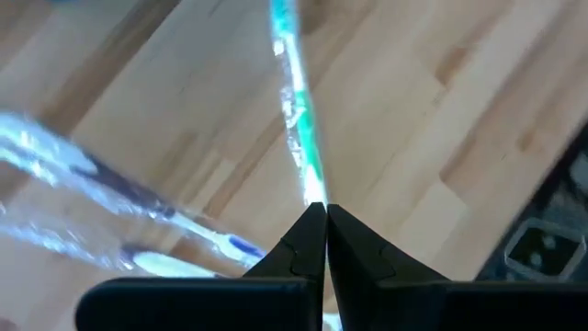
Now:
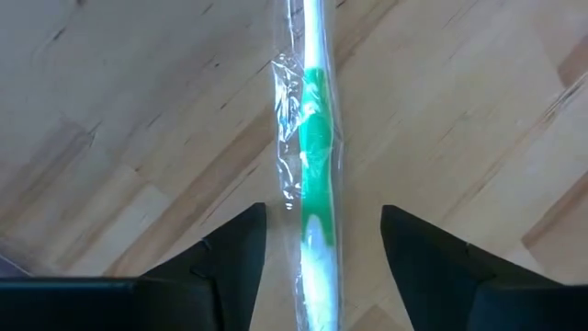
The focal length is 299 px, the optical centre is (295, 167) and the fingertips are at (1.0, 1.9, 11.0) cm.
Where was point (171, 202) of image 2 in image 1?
[235, 166]
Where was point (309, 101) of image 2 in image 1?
[300, 106]
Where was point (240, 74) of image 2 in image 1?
[265, 98]
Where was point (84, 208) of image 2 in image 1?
[194, 173]
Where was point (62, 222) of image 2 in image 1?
[185, 181]
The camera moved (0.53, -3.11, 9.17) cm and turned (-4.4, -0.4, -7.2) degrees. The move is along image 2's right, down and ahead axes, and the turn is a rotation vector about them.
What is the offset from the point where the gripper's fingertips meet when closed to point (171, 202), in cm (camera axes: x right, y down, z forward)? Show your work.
In image 1: (235, 166)
Lens distortion: small
Without the rotation = (235, 166) rotated by (4.4, 0.4, 7.2) degrees = (239, 136)
Shift in x = 239 - 171 = 68 px
Pixels from centre = 239 - 295 = -56 px
Depth = (focal length × move right - pixels from centre × move ahead) / shift = (299 × 0.53 - (-56) × 9.17) / 68 = (158.47 - (-513.52)) / 68 = 671.99 / 68 = 9.9 cm
Right of the camera = (x - centre x) × depth / focal length = (171 - 295) × 9.9 / 299 = -4.1 cm
Down from the camera = (y - centre y) × depth / focal length = (202 - 167) × 9.9 / 299 = 1.2 cm
Offset = (right, down, depth) - fingertips = (-4.1, 1.2, 9.9) - (1.0, 1.9, 11.0) = (-5.1, -0.7, -1.1) cm
Would closing now pinch that exact spot? no
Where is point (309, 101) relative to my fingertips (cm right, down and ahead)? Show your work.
In image 1: (300, 106)
Lens distortion: small
Without the rotation = (300, 106) rotated by (4.4, 0.4, 7.2) degrees = (311, 83)
Shift in y = 83 - 101 = -18 px
Pixels from centre = 83 - 167 = -84 px
Depth = (focal length × move down - pixels from centre × move ahead) / shift = (299 × (-3.11) - (-84) × 9.17) / (-18) = (-929.89 - (-770.28)) / (-18) = -159.61 / (-18) = 8.9 cm
Right of the camera = (x - centre x) × depth / focal length = (309 - 295) × 8.9 / 299 = 0.4 cm
Down from the camera = (y - centre y) × depth / focal length = (101 - 167) × 8.9 / 299 = -2.0 cm
Offset = (right, down, depth) - fingertips = (0.4, -2.0, 8.9) - (1.0, 1.9, 11.0) = (-0.6, -3.9, -2.1) cm
Would closing now pinch that exact spot? no
